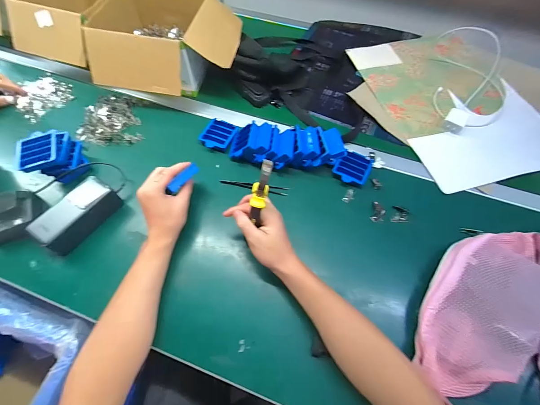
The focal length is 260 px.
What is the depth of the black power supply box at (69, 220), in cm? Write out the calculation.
Endpoints: (42, 244), (108, 186)
Actual size ≈ 15.4 cm
Apparent size = √((108 − 42)² + (244 − 186)²) = 88 px
Depth = focal length × actual size / apparent size = 260 × 15.4 / 88 = 45.5 cm
